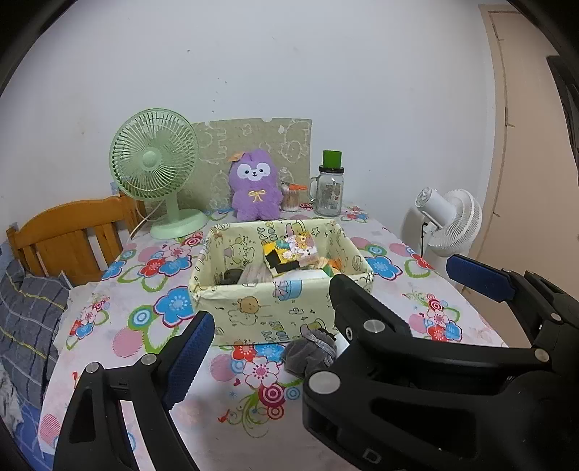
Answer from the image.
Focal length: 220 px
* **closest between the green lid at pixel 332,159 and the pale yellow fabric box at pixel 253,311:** pale yellow fabric box
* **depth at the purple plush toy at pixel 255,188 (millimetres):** 558
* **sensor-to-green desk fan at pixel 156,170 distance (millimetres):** 383
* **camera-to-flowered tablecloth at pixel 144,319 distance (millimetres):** 274
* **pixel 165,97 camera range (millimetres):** 459
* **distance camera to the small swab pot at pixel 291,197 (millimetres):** 633
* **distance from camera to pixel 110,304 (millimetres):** 288
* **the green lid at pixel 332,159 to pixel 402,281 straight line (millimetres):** 365
